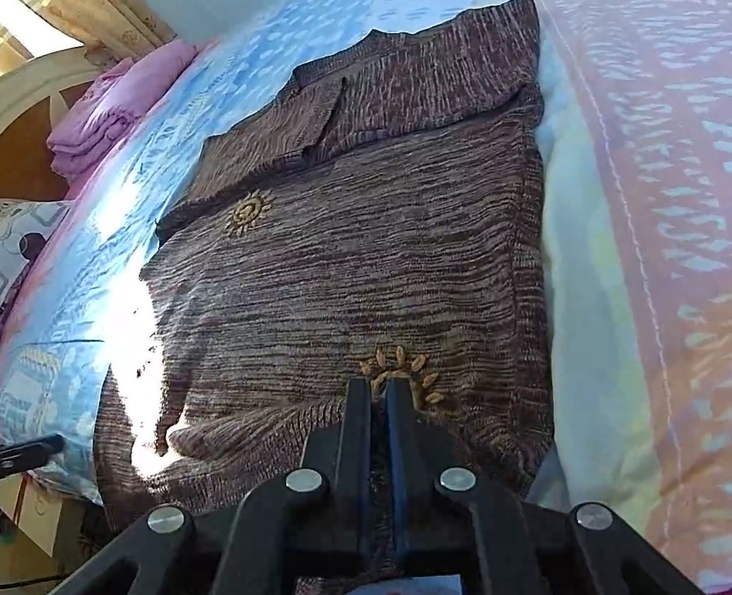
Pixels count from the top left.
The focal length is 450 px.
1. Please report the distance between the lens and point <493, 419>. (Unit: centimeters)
18.7 cm
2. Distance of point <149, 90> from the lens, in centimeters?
118.3 cm
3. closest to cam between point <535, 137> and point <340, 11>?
point <535, 137>
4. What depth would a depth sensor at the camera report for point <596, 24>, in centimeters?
28.4 cm
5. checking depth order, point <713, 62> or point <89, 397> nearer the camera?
point <713, 62>
